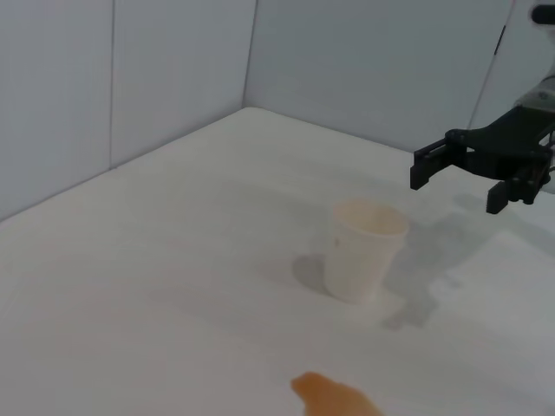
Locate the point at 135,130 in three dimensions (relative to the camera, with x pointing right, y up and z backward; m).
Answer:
(-0.171, 0.101, -0.666)

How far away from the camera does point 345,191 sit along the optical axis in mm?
721

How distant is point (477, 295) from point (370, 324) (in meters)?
0.15

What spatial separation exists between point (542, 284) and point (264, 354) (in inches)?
14.10

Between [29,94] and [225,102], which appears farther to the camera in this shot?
[225,102]

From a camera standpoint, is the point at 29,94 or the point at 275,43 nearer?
the point at 29,94

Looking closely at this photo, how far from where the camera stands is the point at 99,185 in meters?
0.61

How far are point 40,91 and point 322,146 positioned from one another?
464mm

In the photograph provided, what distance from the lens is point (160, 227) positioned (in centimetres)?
55.5

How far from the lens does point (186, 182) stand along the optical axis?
25.84 inches

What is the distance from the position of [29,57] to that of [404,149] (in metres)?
0.61

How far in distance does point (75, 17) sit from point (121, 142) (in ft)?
0.57

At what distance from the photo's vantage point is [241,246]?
1.807 feet

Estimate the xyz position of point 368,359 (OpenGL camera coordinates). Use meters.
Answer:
(0.079, -0.123, -0.436)

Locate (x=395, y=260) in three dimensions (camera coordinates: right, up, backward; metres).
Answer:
(0.137, -0.055, -0.583)

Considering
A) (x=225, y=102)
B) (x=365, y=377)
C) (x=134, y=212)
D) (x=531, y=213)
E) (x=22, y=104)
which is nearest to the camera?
(x=365, y=377)

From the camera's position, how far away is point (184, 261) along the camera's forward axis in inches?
20.04

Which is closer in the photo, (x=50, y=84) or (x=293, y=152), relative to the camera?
(x=50, y=84)

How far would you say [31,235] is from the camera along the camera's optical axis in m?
0.50

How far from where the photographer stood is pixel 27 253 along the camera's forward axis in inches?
18.77

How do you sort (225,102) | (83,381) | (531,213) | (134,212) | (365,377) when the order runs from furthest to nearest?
(225,102) > (531,213) > (134,212) > (365,377) > (83,381)

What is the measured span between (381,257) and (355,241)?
0.03 m

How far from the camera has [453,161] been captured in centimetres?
46.0
